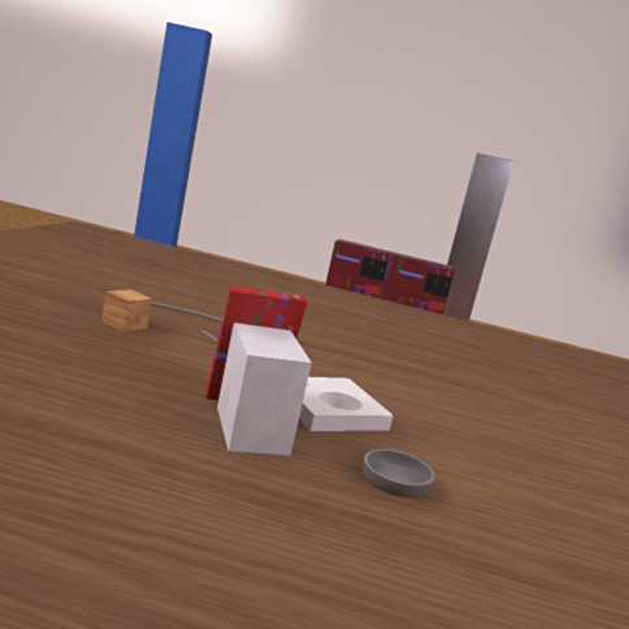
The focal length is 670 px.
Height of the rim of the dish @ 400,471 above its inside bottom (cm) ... 0.9
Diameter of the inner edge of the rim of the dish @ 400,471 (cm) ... 4.7
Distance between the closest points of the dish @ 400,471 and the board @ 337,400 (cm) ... 5.4
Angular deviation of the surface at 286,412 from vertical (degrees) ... 0
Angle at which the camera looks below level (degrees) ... 14
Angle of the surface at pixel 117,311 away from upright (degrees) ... 0
